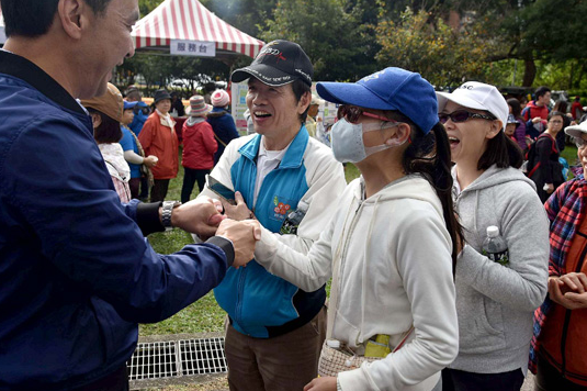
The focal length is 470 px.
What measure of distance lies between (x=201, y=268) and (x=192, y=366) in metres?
2.74

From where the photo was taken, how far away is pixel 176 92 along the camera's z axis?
17413 millimetres

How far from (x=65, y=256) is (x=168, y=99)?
8064 millimetres

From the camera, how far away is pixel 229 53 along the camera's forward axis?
44.5 feet

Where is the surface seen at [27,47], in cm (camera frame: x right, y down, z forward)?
(-77, -43, 133)

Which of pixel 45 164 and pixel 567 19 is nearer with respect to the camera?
pixel 45 164

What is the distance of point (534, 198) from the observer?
2.11 meters

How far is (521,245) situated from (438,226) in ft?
2.28

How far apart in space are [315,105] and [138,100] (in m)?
5.09

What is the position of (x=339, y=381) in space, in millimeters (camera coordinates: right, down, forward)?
(150, 610, 1577)

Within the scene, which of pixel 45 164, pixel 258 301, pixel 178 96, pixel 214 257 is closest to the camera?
pixel 45 164

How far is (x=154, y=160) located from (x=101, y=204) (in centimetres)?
624

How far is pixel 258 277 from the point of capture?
7.41 feet

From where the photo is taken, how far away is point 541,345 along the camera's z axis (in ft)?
8.03

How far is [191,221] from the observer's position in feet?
6.68

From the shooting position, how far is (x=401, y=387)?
1562 millimetres

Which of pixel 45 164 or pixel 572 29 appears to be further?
pixel 572 29

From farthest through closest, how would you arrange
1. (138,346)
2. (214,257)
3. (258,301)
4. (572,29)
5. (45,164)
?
(572,29) > (138,346) > (258,301) > (214,257) > (45,164)

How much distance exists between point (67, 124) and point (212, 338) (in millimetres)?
3507

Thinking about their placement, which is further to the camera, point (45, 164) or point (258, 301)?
point (258, 301)

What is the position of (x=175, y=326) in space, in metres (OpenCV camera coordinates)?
(-1.16, 1.28, 4.64)

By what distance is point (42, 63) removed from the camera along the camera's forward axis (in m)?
1.33

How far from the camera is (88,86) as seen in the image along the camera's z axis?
1468 mm
